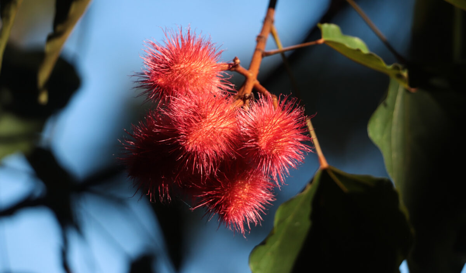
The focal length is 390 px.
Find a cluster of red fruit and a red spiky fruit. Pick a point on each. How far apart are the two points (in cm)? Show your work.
Cluster of red fruit: pixel (209, 134), depth ~ 17.4 cm
Red spiky fruit: pixel (181, 67), depth ~ 18.5 cm
Offset across the image ~ 3.5 cm
Depth offset = 18.5 - 17.4 = 1.1 cm
Total distance = sqrt(offset across the image**2 + depth offset**2) = sqrt(3.5**2 + 1.1**2) = 3.7 cm
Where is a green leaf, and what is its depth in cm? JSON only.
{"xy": [360, 52], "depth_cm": 21.0}
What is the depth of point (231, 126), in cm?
17.7
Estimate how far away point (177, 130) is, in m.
0.173
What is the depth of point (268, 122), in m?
0.174
